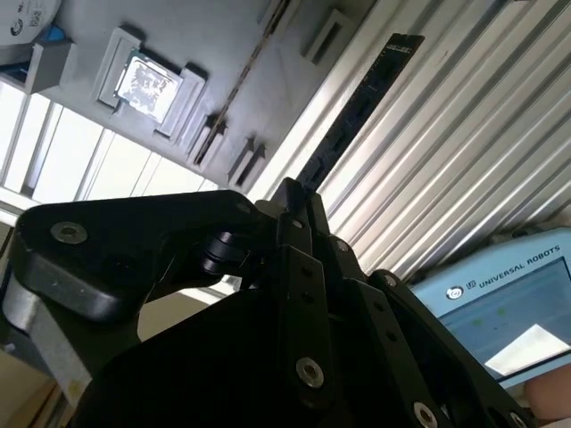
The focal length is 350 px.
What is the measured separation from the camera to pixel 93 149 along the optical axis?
283 mm

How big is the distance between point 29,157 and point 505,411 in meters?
0.340

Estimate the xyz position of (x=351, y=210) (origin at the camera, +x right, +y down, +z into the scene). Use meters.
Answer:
(0.062, -0.002, 0.332)

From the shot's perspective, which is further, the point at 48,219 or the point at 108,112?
the point at 108,112

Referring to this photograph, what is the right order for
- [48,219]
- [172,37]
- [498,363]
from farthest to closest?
[498,363], [172,37], [48,219]

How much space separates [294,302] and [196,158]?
20.8 centimetres

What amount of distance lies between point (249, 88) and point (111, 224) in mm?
206

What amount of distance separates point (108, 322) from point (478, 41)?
0.307 metres

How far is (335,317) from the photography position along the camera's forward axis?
0.092 metres

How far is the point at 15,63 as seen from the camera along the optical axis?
0.688ft

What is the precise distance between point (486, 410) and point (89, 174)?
31.0 cm

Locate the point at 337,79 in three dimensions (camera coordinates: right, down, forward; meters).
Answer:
(0.041, -0.103, 0.271)

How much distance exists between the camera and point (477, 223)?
35.1 centimetres

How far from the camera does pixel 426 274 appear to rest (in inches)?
14.73

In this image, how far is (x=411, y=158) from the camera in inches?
12.17

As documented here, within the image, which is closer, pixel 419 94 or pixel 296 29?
pixel 296 29

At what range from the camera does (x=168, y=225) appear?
0.088m

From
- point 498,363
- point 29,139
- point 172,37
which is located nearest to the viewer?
point 172,37

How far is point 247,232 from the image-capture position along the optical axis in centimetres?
10.5

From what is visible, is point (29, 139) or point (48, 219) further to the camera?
point (29, 139)

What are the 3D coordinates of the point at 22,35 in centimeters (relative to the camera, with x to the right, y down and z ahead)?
(-15.1, -10.3, 20.1)

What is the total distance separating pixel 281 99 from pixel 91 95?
13.6cm

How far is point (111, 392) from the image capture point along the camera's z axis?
0.175 feet
